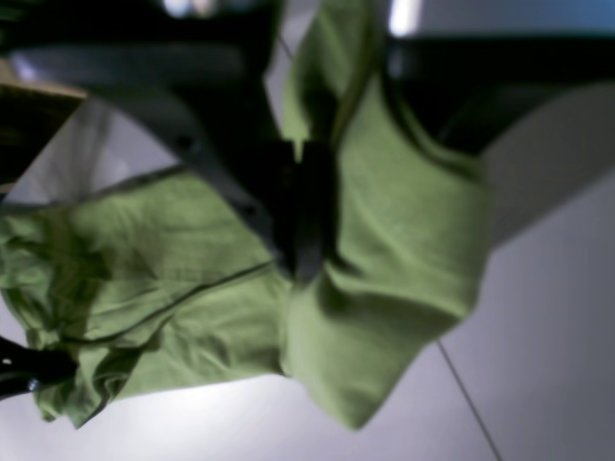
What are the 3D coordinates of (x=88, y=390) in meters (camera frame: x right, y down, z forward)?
(-0.222, 0.163, 0.365)

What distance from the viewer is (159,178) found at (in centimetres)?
29.2

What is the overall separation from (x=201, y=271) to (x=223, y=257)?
0.026m

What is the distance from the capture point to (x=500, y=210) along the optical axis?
0.574 ft

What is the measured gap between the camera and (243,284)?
0.261m

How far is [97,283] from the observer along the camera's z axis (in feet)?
1.155

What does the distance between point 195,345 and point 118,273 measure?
0.112 meters

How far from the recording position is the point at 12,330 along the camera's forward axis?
0.470 metres

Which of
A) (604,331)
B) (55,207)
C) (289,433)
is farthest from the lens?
(55,207)

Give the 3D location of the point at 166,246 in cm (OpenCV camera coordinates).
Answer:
(-12.1, 1.4, 29.5)

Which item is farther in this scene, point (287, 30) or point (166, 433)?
point (166, 433)

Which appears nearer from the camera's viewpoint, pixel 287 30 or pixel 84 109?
pixel 287 30

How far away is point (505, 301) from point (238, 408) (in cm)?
23.2

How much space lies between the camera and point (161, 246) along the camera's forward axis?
30.0 cm

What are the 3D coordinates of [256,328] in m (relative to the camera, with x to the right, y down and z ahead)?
(-0.041, 0.078, 0.262)

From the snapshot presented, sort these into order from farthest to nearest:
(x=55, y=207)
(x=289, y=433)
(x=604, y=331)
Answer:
1. (x=55, y=207)
2. (x=289, y=433)
3. (x=604, y=331)

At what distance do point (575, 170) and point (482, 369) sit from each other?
4.70 inches

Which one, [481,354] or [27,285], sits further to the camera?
[27,285]

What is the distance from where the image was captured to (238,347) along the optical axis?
27.2cm

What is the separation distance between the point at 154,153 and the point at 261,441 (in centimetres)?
25.6

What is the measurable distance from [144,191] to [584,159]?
0.313 m

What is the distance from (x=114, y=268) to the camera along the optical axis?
339 millimetres

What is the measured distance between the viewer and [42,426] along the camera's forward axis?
48.9 cm
